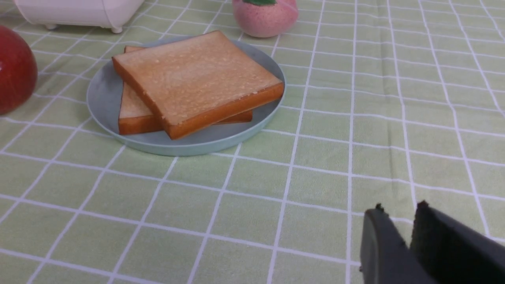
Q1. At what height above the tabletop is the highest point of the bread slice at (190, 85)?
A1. 1.6 inches

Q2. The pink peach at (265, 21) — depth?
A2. 16.5 inches

